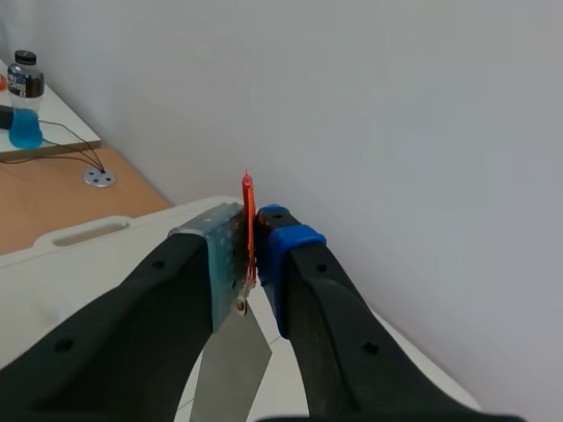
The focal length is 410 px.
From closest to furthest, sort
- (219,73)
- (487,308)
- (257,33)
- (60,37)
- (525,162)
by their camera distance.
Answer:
(525,162)
(487,308)
(257,33)
(219,73)
(60,37)

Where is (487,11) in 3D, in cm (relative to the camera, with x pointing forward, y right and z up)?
(49.4, 25.7, 24.8)

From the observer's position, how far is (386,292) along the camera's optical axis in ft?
2.29

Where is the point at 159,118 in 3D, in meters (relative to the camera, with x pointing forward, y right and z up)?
(0.955, -0.286, 0.216)

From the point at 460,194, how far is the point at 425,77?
6.83 inches

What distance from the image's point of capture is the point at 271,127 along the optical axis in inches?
29.84

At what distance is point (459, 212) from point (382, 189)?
0.12 m

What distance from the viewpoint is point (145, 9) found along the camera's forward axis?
2.886 ft

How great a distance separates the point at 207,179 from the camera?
2.981 ft

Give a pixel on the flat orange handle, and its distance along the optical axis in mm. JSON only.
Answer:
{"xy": [250, 212], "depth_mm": 130}

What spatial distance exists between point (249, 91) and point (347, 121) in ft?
0.71

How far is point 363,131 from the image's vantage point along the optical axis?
64.4 cm

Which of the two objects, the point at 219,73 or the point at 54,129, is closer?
the point at 219,73

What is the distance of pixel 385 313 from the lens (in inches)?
27.97

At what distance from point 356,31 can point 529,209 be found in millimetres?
353

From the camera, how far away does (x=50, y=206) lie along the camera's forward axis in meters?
0.88

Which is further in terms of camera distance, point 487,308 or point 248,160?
point 248,160

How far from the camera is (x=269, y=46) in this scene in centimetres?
71.0
